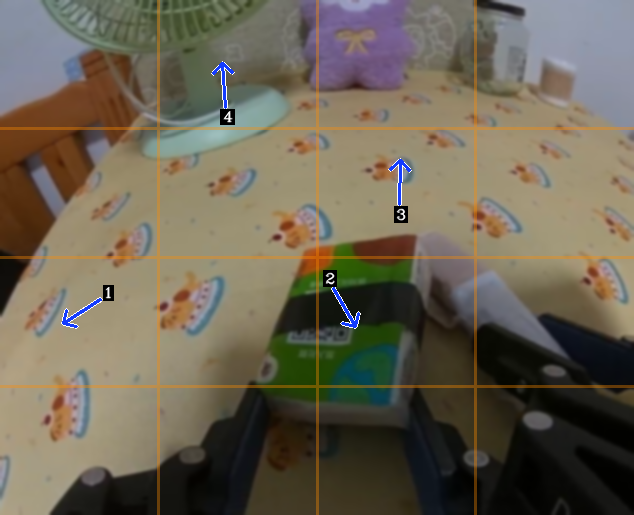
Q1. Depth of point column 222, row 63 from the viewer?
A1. approximately 18.4 in

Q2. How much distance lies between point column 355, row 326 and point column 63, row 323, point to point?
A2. approximately 7.2 in

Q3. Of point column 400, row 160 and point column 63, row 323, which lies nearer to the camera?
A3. point column 63, row 323

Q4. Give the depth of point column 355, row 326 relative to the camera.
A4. approximately 4.3 in

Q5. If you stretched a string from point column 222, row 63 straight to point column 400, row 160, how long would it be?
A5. approximately 14.9 in

